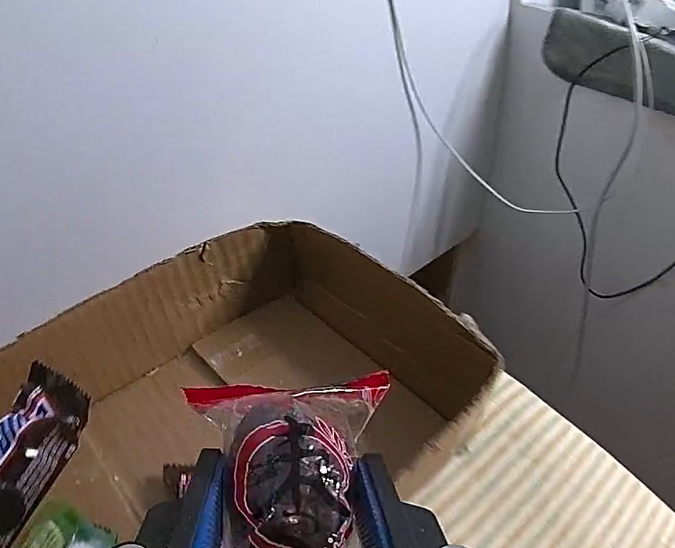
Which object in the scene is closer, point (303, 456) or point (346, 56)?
point (303, 456)

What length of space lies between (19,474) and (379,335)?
202 mm

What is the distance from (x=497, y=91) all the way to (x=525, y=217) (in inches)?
6.19

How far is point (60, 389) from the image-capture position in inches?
5.58

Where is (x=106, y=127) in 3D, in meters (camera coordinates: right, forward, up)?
(-0.125, 0.240, 0.086)

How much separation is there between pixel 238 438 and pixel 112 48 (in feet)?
0.721

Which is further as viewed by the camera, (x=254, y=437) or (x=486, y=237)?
(x=486, y=237)

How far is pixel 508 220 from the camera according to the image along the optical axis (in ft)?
1.939

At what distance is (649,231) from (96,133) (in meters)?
0.516

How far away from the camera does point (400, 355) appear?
264 millimetres

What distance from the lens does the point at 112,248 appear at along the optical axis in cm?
27.6

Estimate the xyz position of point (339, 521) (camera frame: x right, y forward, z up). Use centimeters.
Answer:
(0.1, 9.2, -5.2)

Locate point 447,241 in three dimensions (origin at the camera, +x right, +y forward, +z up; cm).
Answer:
(13.8, 59.8, 4.2)

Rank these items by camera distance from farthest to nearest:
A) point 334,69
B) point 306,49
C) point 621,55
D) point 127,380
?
point 621,55
point 334,69
point 306,49
point 127,380

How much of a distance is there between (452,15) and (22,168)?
38.3cm

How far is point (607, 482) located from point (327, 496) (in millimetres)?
207

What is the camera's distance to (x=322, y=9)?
1.003ft

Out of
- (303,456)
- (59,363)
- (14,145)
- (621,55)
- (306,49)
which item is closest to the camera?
(303,456)

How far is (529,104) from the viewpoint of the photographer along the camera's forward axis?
0.500 metres

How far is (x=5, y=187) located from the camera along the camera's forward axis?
0.208m

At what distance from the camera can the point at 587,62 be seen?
41.7cm

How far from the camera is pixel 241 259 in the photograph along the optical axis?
11.44 inches

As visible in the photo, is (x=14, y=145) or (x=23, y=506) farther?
(x=14, y=145)
